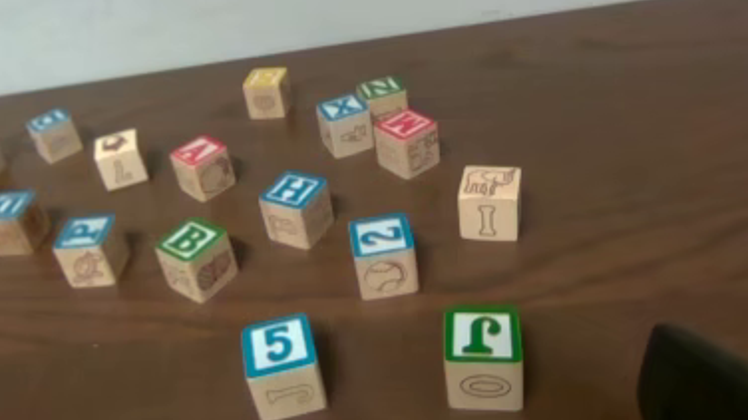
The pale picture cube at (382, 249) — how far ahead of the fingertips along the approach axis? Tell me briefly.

Approximately 199mm.

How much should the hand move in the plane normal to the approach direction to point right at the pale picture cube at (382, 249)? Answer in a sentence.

Shift 39mm to the right and 102mm down.

